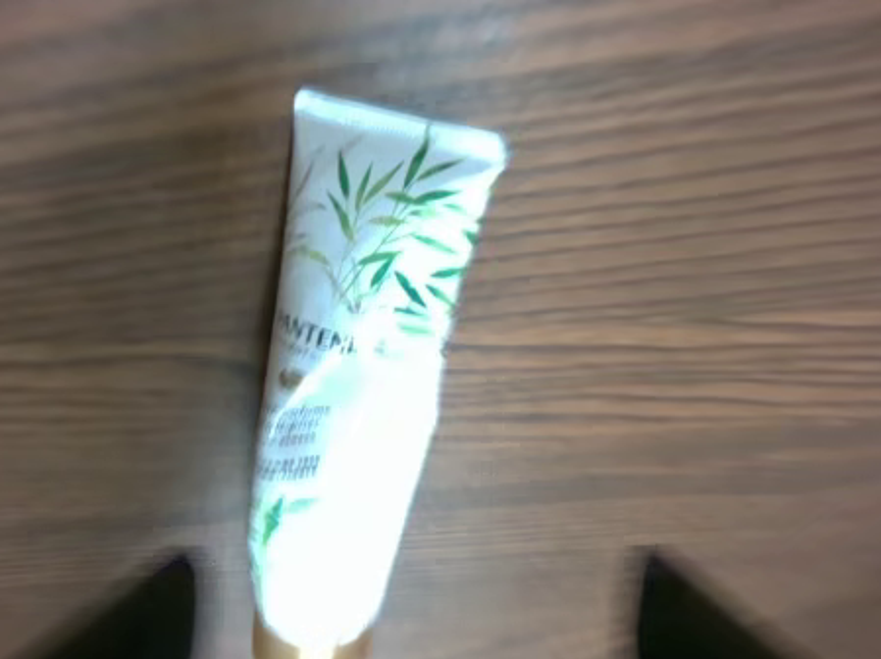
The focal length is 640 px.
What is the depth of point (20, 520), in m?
0.25
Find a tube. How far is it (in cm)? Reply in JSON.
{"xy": [393, 173], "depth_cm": 18.4}
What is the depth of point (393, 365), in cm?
20.0
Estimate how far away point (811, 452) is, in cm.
28.7
